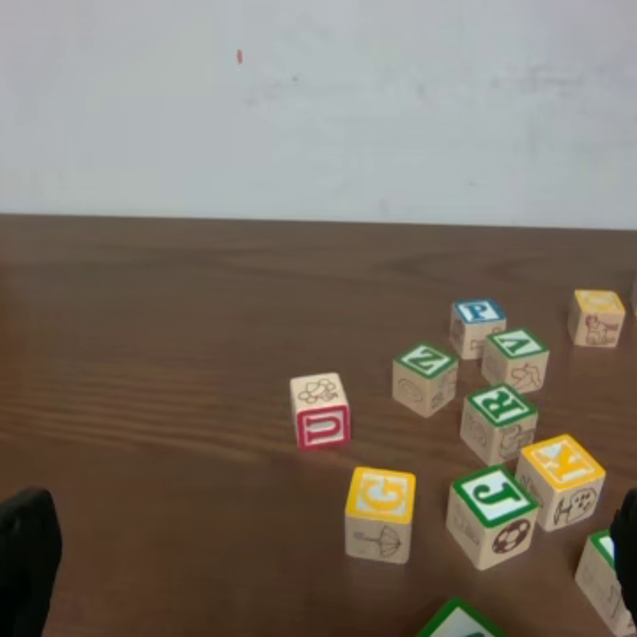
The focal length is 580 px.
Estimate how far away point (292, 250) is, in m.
0.561
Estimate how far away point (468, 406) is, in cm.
32.1
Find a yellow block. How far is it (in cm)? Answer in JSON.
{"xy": [381, 498], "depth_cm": 26.4}
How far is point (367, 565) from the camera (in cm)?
26.9
